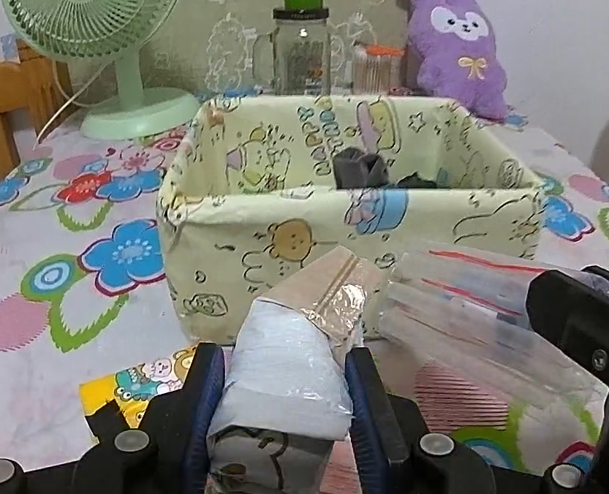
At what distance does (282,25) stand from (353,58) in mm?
142

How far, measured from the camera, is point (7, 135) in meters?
0.66

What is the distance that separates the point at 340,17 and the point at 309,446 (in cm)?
68.1

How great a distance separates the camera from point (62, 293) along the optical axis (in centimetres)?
29.2

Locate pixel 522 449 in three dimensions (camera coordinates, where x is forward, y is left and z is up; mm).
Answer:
(194, -113, -103)

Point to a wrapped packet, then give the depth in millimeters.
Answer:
(284, 392), 99 millimeters

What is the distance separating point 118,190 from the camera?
0.42m

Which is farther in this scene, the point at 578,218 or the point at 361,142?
the point at 578,218

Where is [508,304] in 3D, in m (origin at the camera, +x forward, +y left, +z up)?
(0.143, -0.070, -0.020)

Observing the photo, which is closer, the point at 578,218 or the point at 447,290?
the point at 447,290

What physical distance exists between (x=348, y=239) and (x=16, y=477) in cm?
16.9

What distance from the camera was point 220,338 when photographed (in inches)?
9.65

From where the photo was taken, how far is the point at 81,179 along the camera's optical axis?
44.3 cm

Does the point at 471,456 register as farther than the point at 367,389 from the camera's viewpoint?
No

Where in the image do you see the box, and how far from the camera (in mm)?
(275,242), 206 mm

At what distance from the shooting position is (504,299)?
0.15 m

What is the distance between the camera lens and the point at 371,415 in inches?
3.49

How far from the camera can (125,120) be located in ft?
1.73
